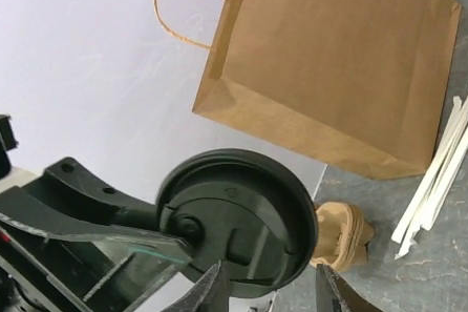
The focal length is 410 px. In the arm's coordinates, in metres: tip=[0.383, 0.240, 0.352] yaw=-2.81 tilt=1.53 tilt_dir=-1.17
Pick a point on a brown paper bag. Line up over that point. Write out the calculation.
Brown paper bag: pixel (327, 65)
Spot straight below the gripper: right of the picture
Gap right in the picture ≈ -0.098 m
Gap up in the picture ≈ 0.350 m
Picture right, in the arm's axes = (cos(yaw), sin(yaw)) = (cos(-2.81), sin(-2.81)) = (-0.946, -0.326)
Picture up, in the arm's axes = (-sin(yaw), cos(yaw)) = (0.326, -0.946)
Move = gap right × picture right + gap up × picture up = -0.098 × (-0.946, -0.326) + 0.350 × (0.326, -0.946) = (0.207, -0.299) m
Goal = tip + move = (0.383, 0.240) + (0.207, -0.299) = (0.590, -0.059) m
Length of the move = √(0.207² + (-0.299)²) = 0.364 m
Already lined up (within 0.02 m)? 0.364 ≥ 0.02, so no
